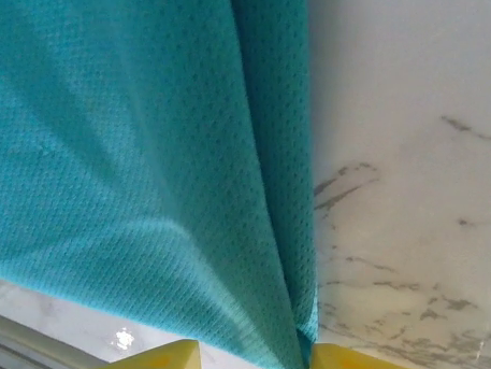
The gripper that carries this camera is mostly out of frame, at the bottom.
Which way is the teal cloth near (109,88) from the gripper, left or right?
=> left
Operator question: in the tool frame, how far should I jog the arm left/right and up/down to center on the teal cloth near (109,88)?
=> left 0.028 meters, then up 0.057 meters
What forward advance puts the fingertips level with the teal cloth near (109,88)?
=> about 0.011 meters
